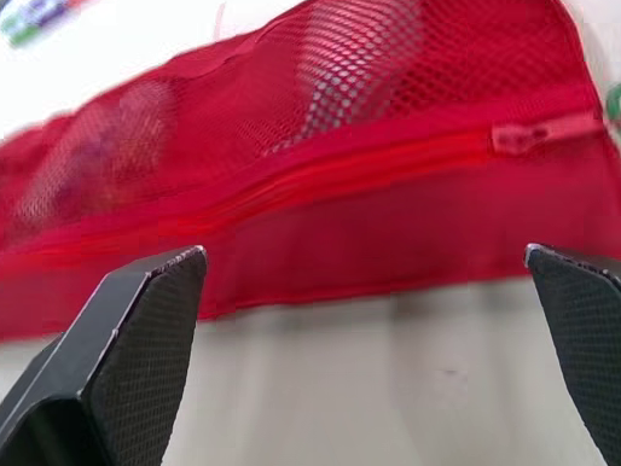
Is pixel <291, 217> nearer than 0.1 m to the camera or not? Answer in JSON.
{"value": false}
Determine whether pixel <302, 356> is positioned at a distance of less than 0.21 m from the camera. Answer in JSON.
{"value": true}
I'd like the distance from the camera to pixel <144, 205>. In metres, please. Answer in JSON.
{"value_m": 0.192}
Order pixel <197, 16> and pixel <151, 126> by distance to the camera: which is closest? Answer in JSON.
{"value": "pixel <151, 126>"}
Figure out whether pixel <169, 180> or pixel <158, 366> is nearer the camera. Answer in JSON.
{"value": "pixel <158, 366>"}
